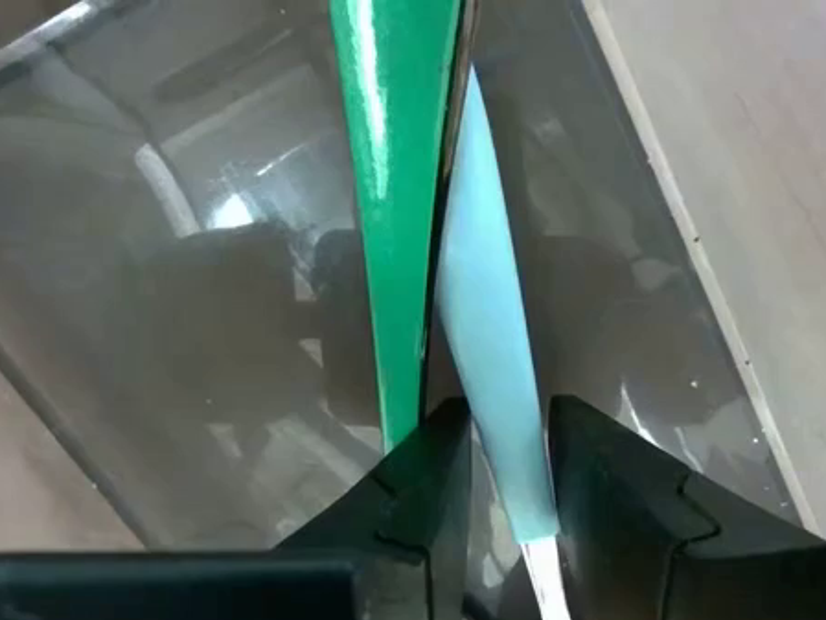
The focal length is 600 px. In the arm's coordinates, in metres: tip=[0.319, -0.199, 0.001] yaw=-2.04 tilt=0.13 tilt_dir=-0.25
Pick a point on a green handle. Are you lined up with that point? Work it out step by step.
Green handle: pixel (390, 203)
Spot straight below the gripper: (523, 431)
Error right in the image ≈ -0.019 m
Error up in the image ≈ 0.041 m
Image right, in the arm's axes = (cos(yaw), sin(yaw)) = (cos(-2.04), sin(-2.04)) = (-0.452, -0.892)
Image up, in the arm's axes = (-sin(yaw), cos(yaw)) = (0.892, -0.452)
Move = error right * image right + error up * image up = -0.019 * (-0.452, -0.892) + 0.041 * (0.892, -0.452) = (0.045, -0.002) m
Target = tip + move = (0.319, -0.199) + (0.045, -0.002) = (0.364, -0.201) m
Distance to move = sqrt(0.045^2 + (-0.002)^2) = 0.045 m
Lined up (within 0.02 m)? 0.045 >= 0.02, so no
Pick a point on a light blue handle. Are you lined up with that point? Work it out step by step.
Light blue handle: pixel (482, 350)
Spot straight below the gripper: (523, 431)
Error right in the image ≈ -0.008 m
Error up in the image ≈ 0.020 m
Image right, in the arm's axes = (cos(yaw), sin(yaw)) = (cos(-2.04), sin(-2.04)) = (-0.452, -0.892)
Image up, in the arm's axes = (-sin(yaw), cos(yaw)) = (0.892, -0.452)
Move = error right * image right + error up * image up = -0.008 * (-0.452, -0.892) + 0.020 * (0.892, -0.452) = (0.021, -0.002) m
Target = tip + move = (0.319, -0.199) + (0.021, -0.002) = (0.340, -0.201) m
Distance to move = sqrt(0.021^2 + (-0.002)^2) = 0.021 m
Lined up (within 0.02 m)? 0.021 >= 0.02, so no
